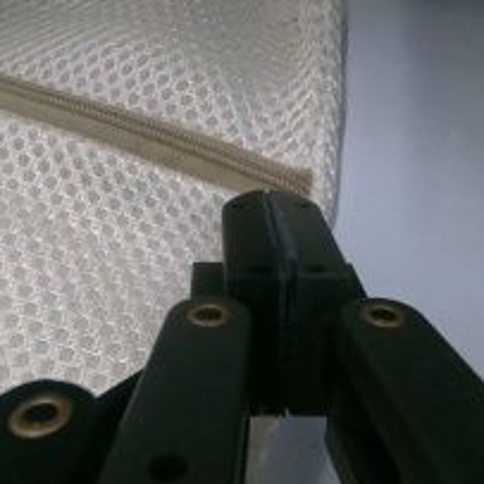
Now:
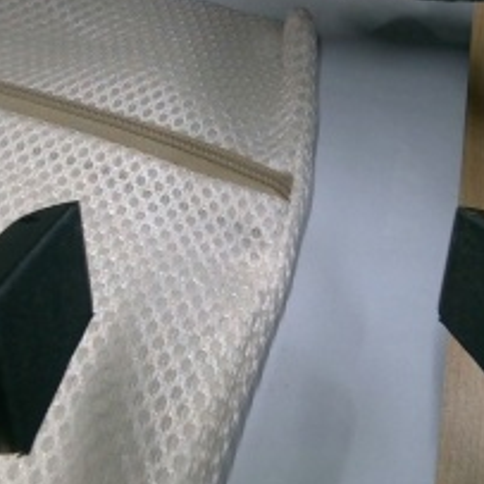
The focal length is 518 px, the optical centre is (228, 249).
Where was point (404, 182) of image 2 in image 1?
[455, 172]
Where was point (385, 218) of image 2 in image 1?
[432, 218]
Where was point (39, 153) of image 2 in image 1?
[7, 153]
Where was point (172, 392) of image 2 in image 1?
hidden
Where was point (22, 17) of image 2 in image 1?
out of view
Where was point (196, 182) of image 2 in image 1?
[196, 182]
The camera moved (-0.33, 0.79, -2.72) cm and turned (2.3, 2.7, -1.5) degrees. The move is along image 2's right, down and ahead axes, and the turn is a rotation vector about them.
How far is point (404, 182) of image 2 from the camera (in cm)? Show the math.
Match in image 1: (455, 172)
Lens distortion: small
Without the rotation = (455, 172) rotated by (-2.3, -2.7, 1.5) degrees = (427, 200)
Shift in x = 427 - 404 = 23 px
Pixels from centre = 427 - 228 = 199 px
Depth = (focal length * move right - pixels from centre * move ahead) / shift = (518 * (-0.33) - 199 * (-2.72)) / 23 = (-170.94 - (-541.28)) / 23 = 370.34 / 23 = 16.1 cm
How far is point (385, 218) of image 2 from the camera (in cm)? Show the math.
Match in image 1: (432, 218)
Lens distortion: small
Without the rotation = (432, 218) rotated by (-2.3, -2.7, 1.5) degrees = (404, 244)
Shift in y = 244 - 218 = 26 px
Pixels from centre = 244 - 249 = -5 px
Depth = (focal length * move down - pixels from centre * move ahead) / shift = (518 * 0.79 - (-5) * (-2.72)) / 26 = (409.22 - 13.6) / 26 = 395.62 / 26 = 15.2 cm
